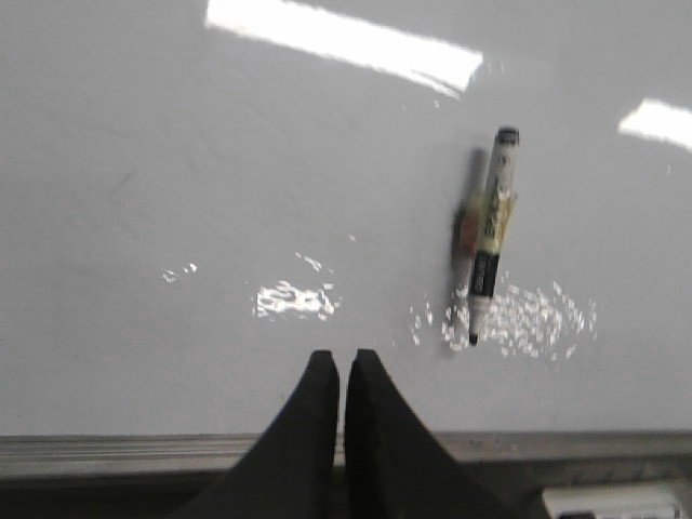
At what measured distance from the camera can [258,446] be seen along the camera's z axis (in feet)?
0.252

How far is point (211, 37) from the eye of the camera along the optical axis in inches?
11.10

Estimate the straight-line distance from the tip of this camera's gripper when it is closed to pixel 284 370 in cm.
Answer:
18.2

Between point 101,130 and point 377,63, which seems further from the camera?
point 377,63

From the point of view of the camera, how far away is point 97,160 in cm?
25.9

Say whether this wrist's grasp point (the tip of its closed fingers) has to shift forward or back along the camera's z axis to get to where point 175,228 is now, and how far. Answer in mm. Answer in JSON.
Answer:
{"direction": "forward", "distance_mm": 155}

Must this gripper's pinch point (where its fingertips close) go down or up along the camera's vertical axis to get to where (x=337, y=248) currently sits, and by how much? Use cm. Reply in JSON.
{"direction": "up", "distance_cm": 2.7}

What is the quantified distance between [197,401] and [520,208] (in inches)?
9.08

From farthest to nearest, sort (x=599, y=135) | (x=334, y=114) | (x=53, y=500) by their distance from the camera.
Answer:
(x=599, y=135) → (x=334, y=114) → (x=53, y=500)

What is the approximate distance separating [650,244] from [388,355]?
0.222m

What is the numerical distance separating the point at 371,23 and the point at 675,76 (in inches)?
9.87

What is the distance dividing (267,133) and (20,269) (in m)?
0.136

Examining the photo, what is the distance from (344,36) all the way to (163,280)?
0.559 ft

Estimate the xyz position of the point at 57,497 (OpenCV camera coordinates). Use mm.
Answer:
(-135, 122, 252)

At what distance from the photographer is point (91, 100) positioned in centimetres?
25.9

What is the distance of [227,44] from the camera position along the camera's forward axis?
0.285 metres

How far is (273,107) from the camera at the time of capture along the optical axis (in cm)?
29.3

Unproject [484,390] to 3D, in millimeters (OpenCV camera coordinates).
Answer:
(88, 97, 340)

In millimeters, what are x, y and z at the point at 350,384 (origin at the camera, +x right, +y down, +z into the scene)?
(1, 28, 103)

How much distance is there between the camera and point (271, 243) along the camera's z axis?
29.0 cm

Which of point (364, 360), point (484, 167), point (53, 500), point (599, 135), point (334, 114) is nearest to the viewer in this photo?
point (364, 360)

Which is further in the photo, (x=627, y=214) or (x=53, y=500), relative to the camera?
(x=627, y=214)

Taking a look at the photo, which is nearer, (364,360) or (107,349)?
(364,360)

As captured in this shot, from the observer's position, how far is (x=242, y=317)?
0.283 m

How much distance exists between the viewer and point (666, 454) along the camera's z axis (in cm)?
39.3

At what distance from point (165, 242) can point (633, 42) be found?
0.355 m

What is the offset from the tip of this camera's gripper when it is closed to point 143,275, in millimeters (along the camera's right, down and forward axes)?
(-100, -15, 149)
